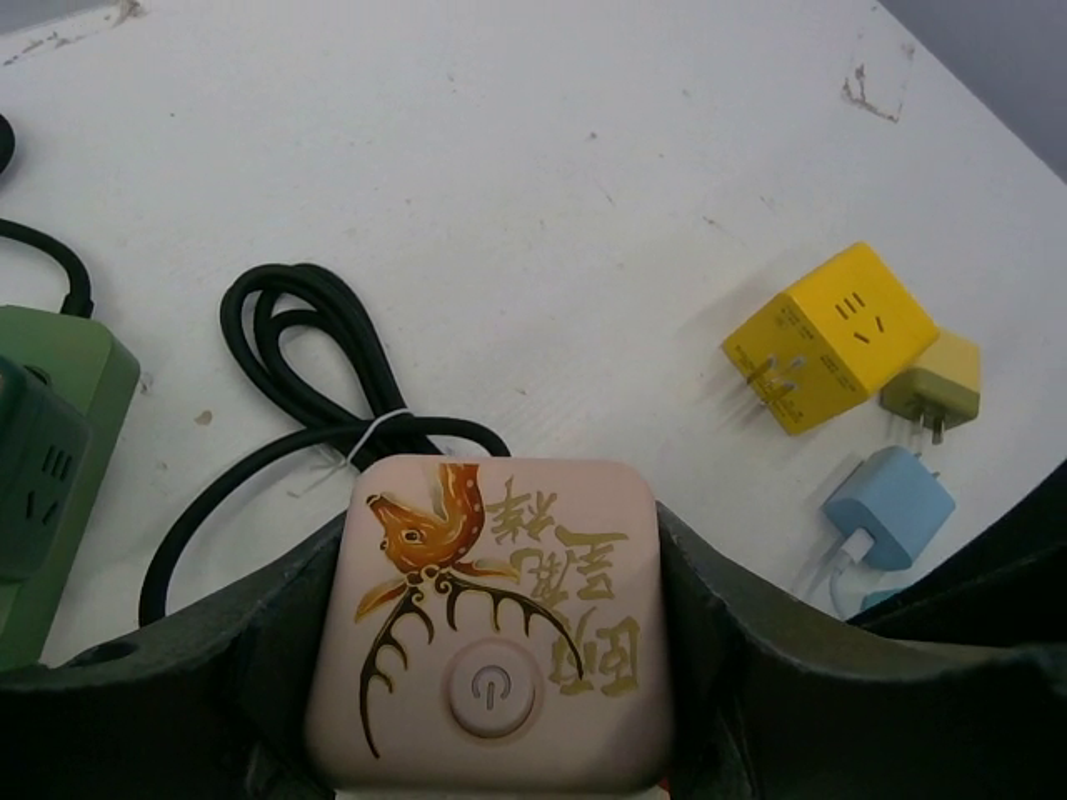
**Question:** In this picture, how far from the camera is the yellow cube adapter at pixel <827, 342>?
**Answer:** roughly 10.8 inches

**Question:** What's the actual width across the yellow cube adapter at pixel <827, 342>?
**Answer:** roughly 2.2 inches

**Question:** What is the longest measurement of the yellow cube adapter at pixel <827, 342>?
**Answer:** roughly 3.2 inches

